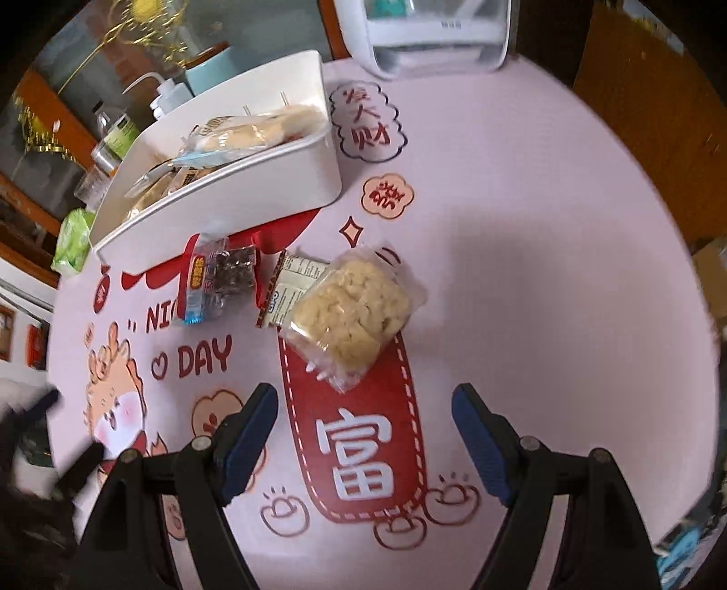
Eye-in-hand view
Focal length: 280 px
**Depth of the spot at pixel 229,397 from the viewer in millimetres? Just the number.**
207

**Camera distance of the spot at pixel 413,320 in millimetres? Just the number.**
205

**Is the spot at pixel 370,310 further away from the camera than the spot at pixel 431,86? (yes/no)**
No

